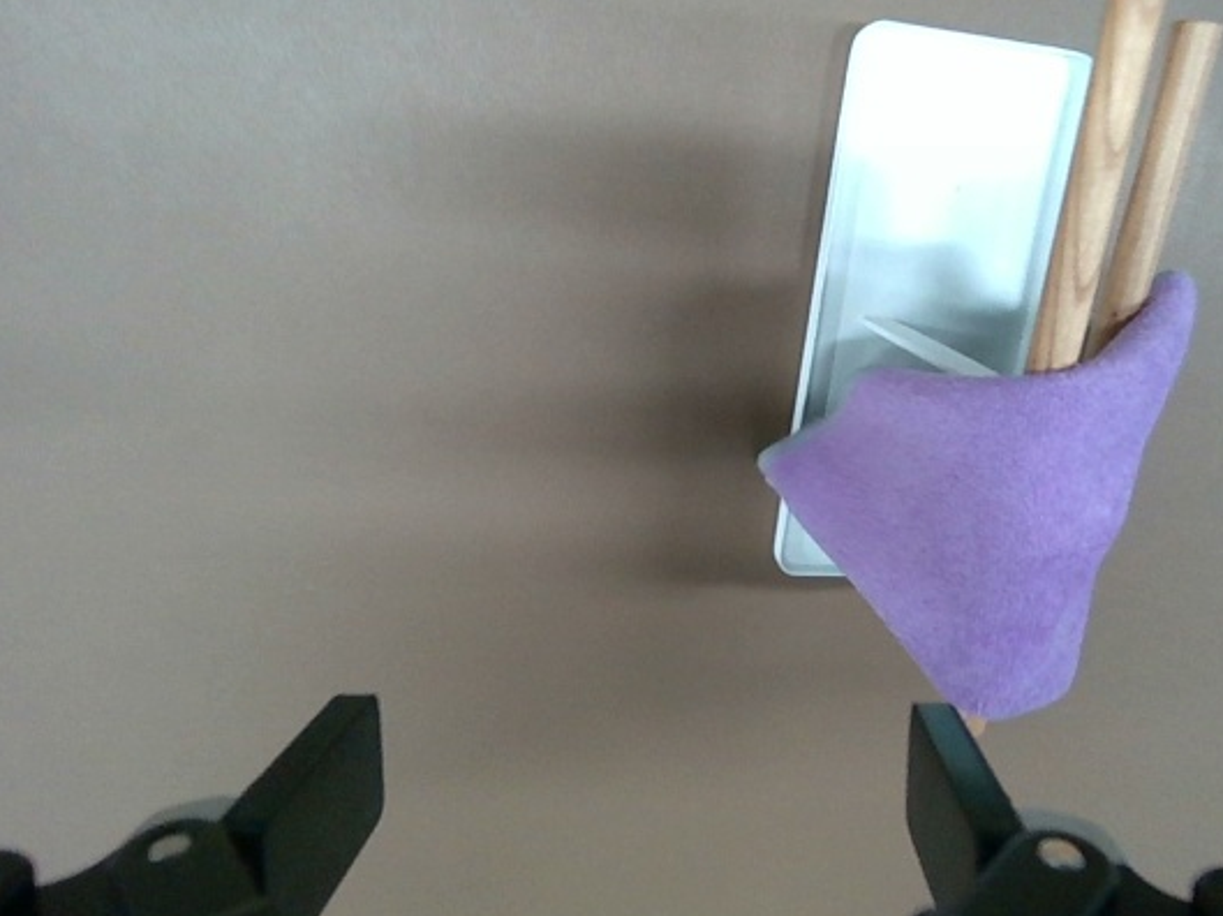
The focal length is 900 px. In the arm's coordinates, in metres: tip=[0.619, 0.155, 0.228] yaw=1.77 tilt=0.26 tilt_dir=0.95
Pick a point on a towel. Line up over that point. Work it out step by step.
Towel: at (1002, 523)
Where the gripper would land: (583, 416)
Offset right in the image ≈ 0.124 m
Offset up in the image ≈ -0.008 m
Image right, in the arm's axes = (cos(yaw), sin(yaw)) = (cos(1.77), sin(1.77)) = (-0.198, 0.980)
Image up, in the arm's axes = (-sin(yaw), cos(yaw)) = (-0.980, -0.198)
Move = offset right × image right + offset up × image up = 0.124 × (-0.198, 0.980) + (-0.008) × (-0.980, -0.198) = (-0.017, 0.123) m
Target = tip + move = (0.619, 0.155) + (-0.017, 0.123) = (0.602, 0.278) m
Length of the move = √((-0.017)² + 0.123²) = 0.124 m
Lined up before the move (within 0.02 m)? 0.124 ≥ 0.02, so no
